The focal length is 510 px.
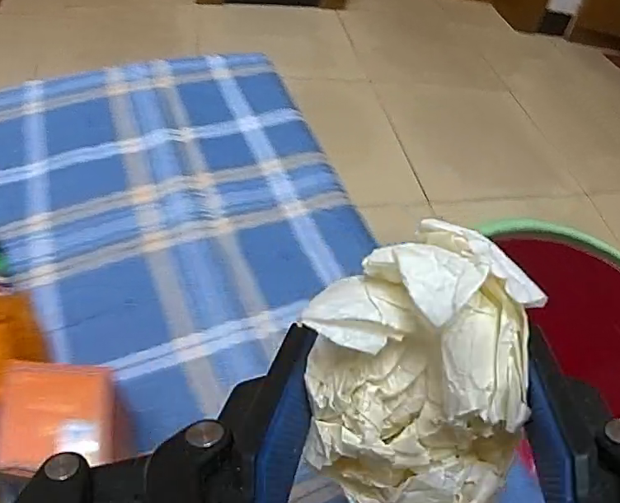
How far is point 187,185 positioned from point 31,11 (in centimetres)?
167.2

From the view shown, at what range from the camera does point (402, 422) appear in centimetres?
9.7

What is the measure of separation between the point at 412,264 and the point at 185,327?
0.549 feet

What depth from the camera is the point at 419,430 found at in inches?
3.76

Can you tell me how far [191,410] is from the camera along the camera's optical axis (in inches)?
8.55

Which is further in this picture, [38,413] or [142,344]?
[142,344]

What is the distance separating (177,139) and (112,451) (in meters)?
0.22

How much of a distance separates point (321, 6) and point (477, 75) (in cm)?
62.6

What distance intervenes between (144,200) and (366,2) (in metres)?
1.78

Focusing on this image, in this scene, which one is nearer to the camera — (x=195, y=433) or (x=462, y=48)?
(x=195, y=433)

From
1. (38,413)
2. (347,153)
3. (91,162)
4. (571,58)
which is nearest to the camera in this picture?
(38,413)

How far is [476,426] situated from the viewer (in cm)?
9.3

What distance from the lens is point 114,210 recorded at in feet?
0.92

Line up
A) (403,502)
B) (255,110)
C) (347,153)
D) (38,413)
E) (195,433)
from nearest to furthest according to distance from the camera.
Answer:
(195,433) < (403,502) < (38,413) < (255,110) < (347,153)

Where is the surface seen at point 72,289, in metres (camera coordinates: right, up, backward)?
(-0.126, -0.022, -0.246)

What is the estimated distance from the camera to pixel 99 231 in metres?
0.27

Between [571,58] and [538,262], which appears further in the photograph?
[571,58]

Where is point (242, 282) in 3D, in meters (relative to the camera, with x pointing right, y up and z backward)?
(-0.035, -0.016, -0.264)

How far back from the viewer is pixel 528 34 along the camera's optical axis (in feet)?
6.23

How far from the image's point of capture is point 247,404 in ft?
0.29

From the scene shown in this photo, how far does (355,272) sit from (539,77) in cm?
172.8

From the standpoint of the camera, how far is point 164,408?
0.22 m

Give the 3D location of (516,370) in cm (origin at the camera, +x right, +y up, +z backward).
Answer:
(4.0, -2.5, -9.4)
